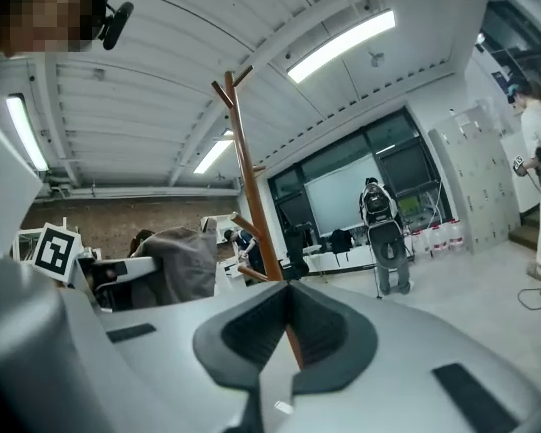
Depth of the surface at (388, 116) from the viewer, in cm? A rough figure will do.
186
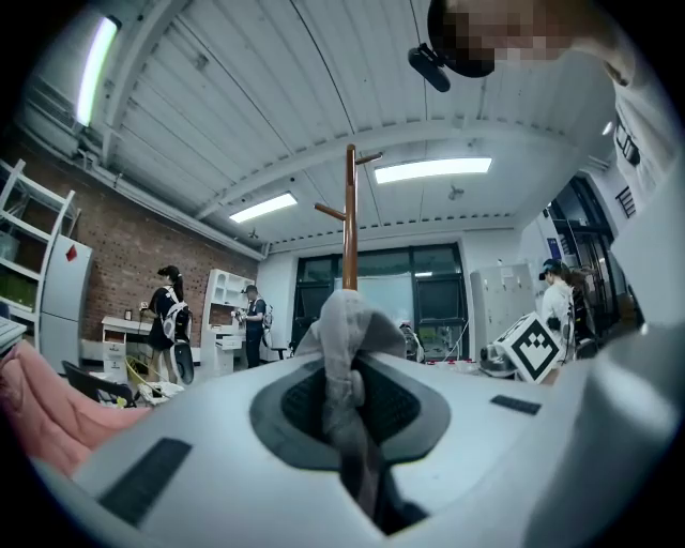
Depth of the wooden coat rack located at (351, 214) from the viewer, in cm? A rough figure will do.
36
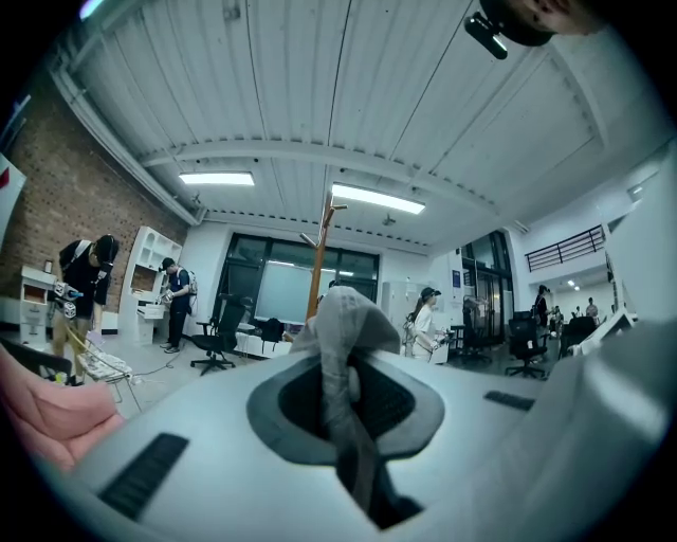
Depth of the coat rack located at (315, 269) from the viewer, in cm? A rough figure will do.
59
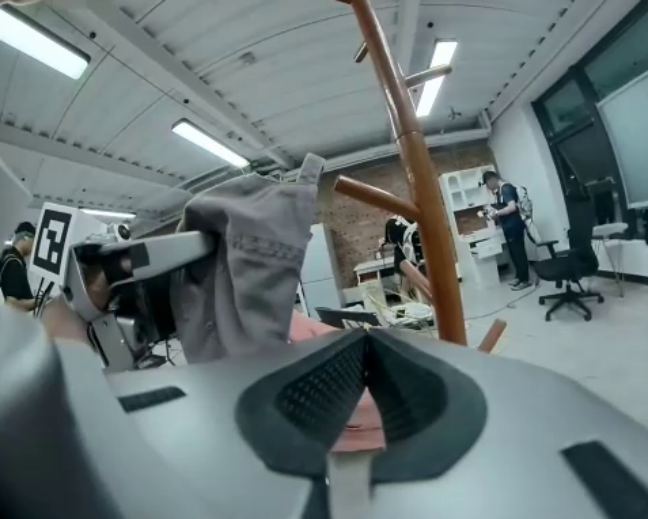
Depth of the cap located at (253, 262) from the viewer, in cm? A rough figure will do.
15
